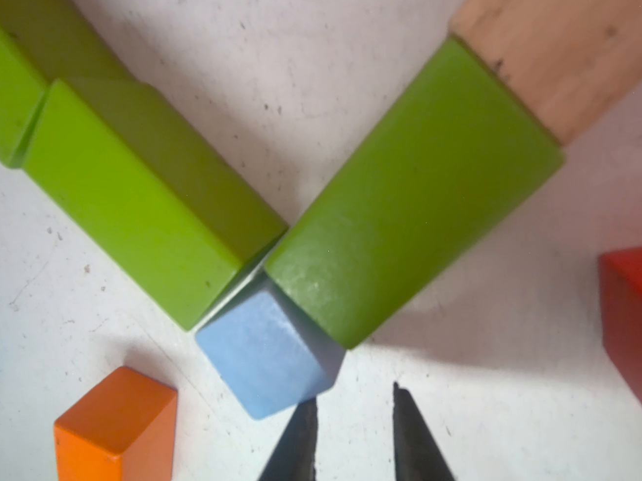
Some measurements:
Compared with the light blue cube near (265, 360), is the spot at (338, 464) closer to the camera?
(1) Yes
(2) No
2
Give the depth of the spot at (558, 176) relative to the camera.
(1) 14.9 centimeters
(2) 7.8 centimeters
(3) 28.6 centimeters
2
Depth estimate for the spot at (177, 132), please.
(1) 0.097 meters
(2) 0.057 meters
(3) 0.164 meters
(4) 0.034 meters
1
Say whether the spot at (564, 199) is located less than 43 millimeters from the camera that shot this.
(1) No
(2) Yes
1
